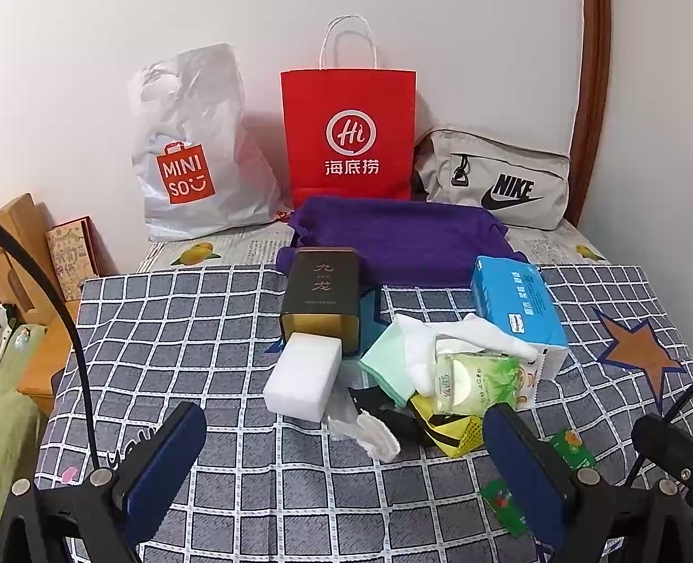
| the surface at x=181, y=217 depth from viewpoint (centimetres) | 52 |
| the surface at x=514, y=562 depth from viewpoint (centimetres) | 17 |
| the surface at x=162, y=143 depth from viewpoint (centimetres) | 43 |
| the surface at x=172, y=209 depth from viewpoint (centimetres) | 50 |
| the surface at x=233, y=254 depth from viewpoint (centimetres) | 52 |
| the surface at x=313, y=283 depth from viewpoint (centimetres) | 35 |
| distance camera to the surface at x=119, y=208 (centimetres) | 68 |
